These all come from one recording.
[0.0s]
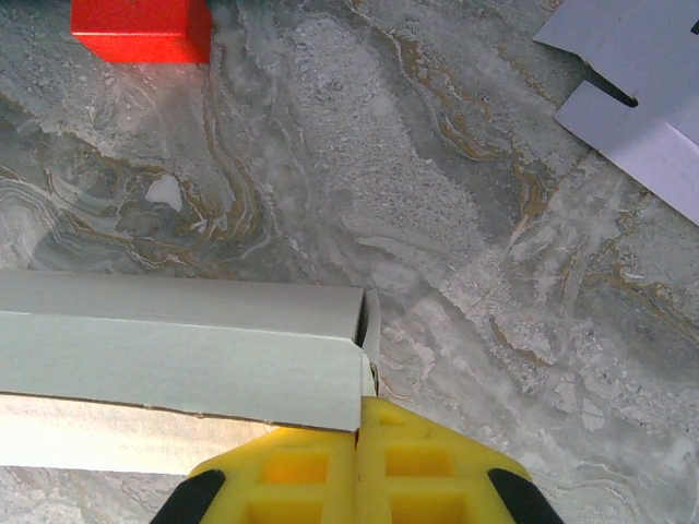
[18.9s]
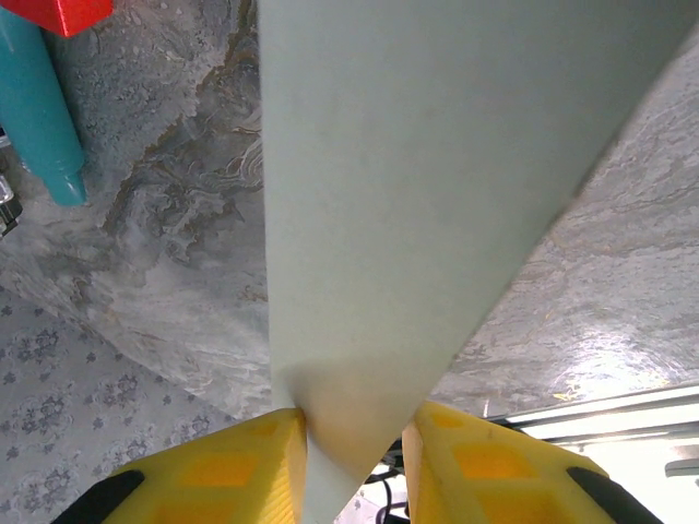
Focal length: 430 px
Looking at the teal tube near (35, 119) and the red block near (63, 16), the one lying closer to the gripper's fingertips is the red block.
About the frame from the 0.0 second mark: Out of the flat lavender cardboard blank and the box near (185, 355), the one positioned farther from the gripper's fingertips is the flat lavender cardboard blank.
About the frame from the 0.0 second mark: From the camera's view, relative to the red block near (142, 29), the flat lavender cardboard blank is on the right.
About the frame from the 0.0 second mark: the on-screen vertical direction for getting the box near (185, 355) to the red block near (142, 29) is up
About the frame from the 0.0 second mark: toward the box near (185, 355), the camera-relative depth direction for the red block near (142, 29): closer
